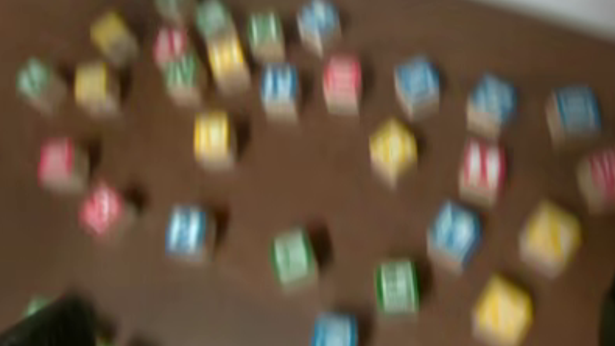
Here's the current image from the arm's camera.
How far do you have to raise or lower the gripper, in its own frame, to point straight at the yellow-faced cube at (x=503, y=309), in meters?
down by 0.188
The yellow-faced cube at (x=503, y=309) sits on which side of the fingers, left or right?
right
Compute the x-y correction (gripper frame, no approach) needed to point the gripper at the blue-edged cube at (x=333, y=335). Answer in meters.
left by 0.002, down by 0.209
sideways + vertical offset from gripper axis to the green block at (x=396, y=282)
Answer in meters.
right by 0.045, down by 0.182
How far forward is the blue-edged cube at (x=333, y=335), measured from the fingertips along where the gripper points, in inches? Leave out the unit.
8.0
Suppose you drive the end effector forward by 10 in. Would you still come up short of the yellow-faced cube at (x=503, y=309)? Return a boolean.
false
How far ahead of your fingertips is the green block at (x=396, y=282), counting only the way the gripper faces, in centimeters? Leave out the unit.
22.9
